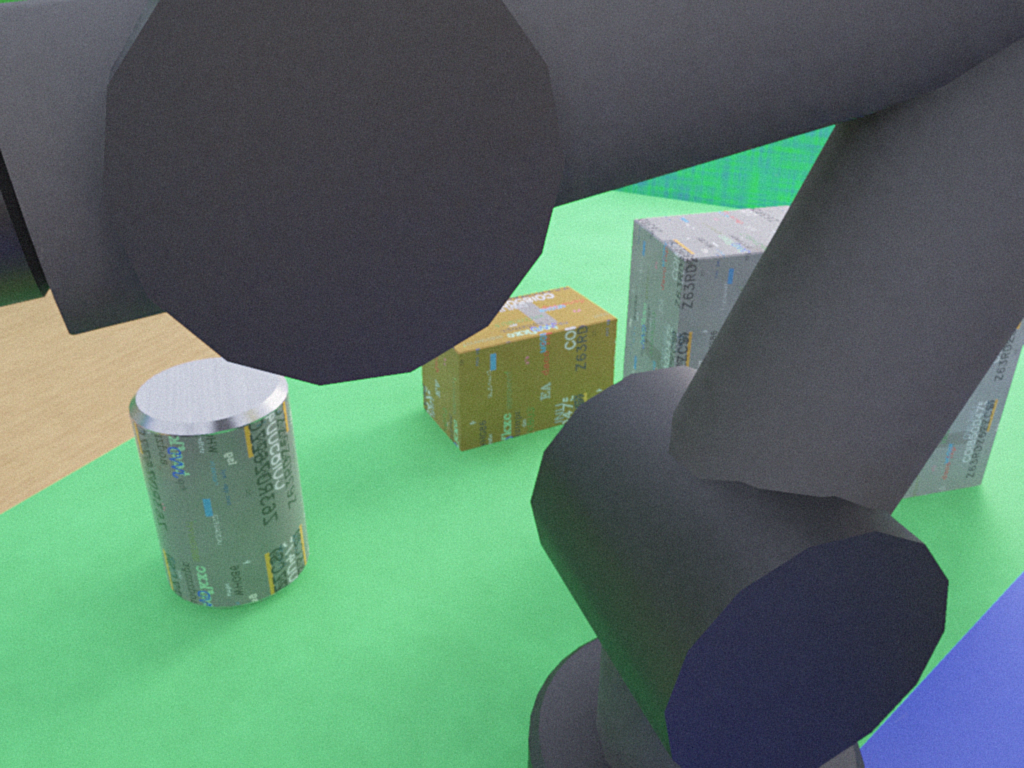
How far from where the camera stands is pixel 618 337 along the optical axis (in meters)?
0.74

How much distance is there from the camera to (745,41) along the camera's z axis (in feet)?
0.67

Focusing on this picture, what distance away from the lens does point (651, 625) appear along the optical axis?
25.6 cm

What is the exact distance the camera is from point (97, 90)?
0.593 feet

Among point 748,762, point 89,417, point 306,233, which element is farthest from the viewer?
point 89,417

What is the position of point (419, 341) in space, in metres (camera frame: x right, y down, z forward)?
(-0.022, -0.010, 0.212)

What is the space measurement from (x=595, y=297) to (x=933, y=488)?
35.8 centimetres

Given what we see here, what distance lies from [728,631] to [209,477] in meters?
0.26

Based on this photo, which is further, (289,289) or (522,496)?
(522,496)

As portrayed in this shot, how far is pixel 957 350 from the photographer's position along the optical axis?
9.69 inches

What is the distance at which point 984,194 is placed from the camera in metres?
0.23

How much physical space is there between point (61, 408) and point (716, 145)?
8.275ft

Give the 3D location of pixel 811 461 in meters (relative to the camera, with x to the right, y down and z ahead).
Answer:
(0.086, 0.022, 0.256)

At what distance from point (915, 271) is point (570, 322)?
1.182 ft

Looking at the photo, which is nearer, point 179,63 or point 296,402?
point 179,63

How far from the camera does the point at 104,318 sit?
0.20m

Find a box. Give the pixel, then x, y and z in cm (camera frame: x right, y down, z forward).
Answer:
[522,369], at (0.7, -0.9, 58.1)

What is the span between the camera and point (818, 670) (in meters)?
0.26
